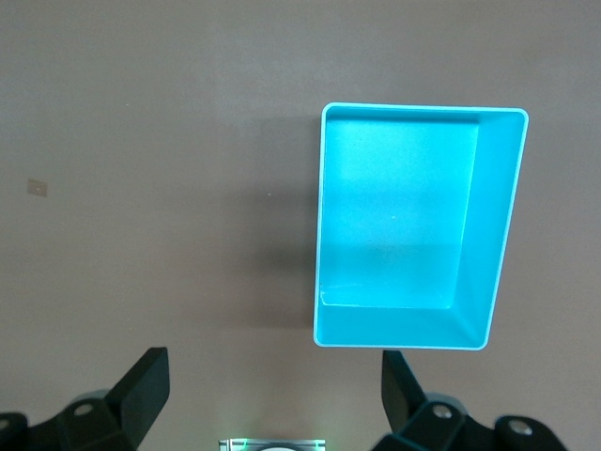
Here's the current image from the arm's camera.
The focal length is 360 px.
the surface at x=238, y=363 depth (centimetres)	62.4
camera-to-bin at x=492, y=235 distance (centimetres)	48.4
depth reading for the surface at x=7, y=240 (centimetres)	56.7
